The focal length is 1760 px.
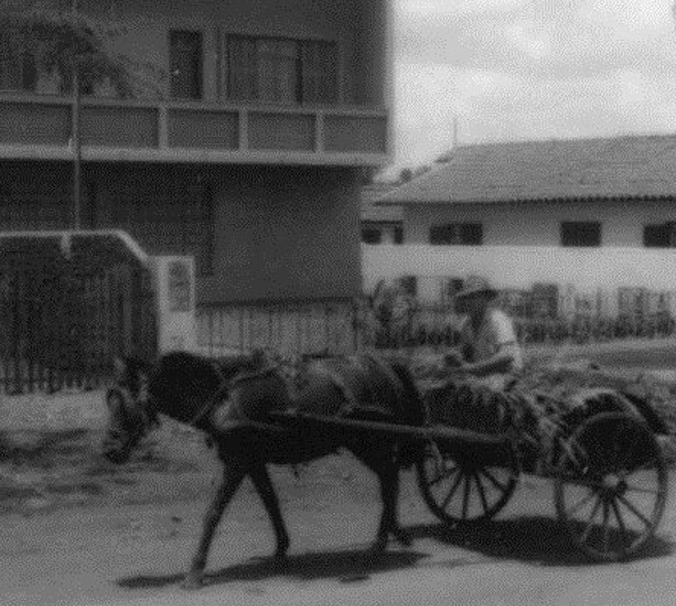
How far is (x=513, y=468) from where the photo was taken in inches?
451

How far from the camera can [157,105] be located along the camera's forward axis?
30.0 meters

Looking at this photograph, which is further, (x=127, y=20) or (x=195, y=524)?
(x=127, y=20)

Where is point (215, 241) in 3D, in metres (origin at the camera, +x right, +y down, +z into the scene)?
(-2.19, -1.10, 31.52)

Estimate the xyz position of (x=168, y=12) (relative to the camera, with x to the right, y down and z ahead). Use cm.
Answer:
(-300, -512, 3115)

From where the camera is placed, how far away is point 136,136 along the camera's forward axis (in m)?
30.0

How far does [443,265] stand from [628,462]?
94.0ft

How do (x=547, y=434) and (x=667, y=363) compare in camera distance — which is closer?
(x=547, y=434)

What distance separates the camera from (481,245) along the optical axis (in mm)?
43858

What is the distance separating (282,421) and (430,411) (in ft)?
4.09

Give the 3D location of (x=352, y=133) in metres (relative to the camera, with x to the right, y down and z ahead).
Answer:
(0.26, -3.10, 32.24)

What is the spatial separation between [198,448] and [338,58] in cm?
1734

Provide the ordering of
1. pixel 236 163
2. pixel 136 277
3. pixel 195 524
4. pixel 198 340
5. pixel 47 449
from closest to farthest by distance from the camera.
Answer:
pixel 195 524
pixel 47 449
pixel 136 277
pixel 198 340
pixel 236 163

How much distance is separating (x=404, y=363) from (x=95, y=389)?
964 cm

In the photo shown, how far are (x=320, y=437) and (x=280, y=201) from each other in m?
21.6

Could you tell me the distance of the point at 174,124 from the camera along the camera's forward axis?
99.7 feet

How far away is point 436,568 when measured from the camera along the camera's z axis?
1108 centimetres

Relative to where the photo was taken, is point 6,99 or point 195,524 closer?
point 195,524

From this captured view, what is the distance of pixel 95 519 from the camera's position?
1342 cm

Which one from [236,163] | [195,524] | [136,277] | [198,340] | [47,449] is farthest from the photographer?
[236,163]

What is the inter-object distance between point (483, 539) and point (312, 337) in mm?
15922

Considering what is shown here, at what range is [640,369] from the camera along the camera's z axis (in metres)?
24.8

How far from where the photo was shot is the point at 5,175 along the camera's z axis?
29213 mm
